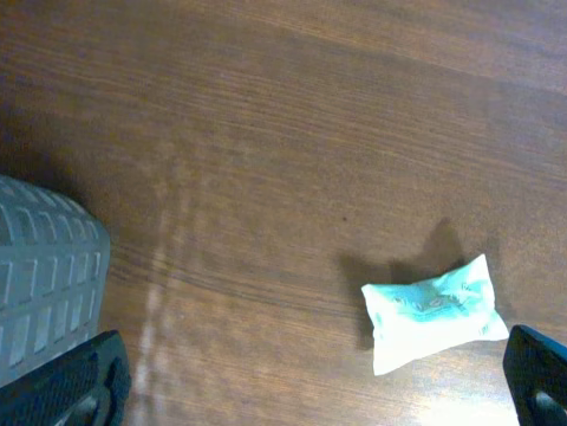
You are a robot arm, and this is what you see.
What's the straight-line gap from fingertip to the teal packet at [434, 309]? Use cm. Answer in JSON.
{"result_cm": 27.4}
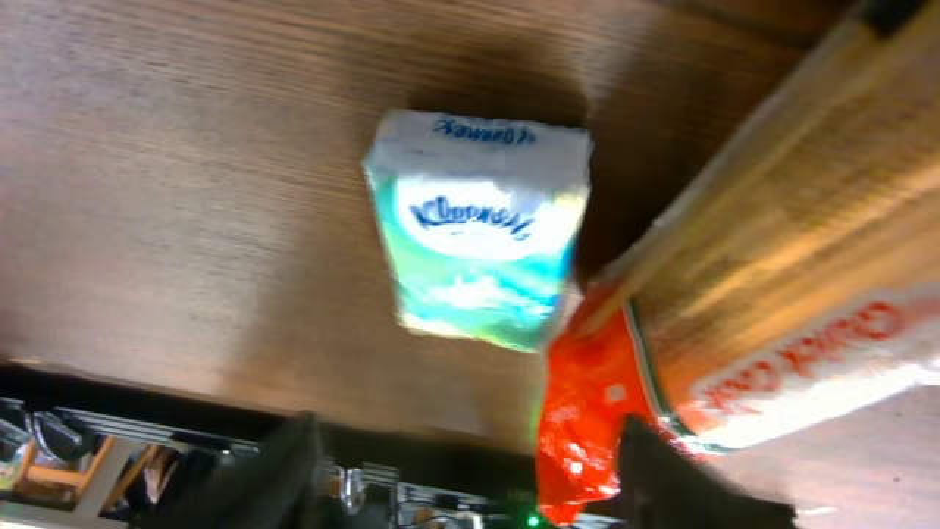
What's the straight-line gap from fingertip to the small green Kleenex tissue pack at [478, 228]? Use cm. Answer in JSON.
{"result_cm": 4.9}
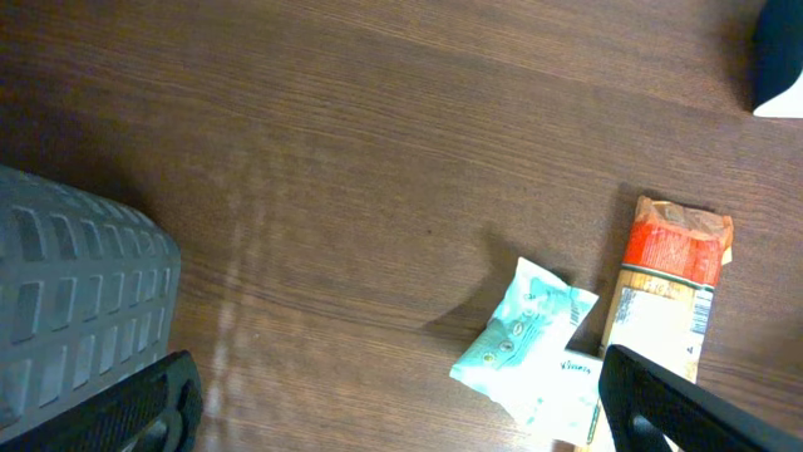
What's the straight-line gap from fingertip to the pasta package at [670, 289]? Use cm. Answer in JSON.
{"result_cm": 34.7}
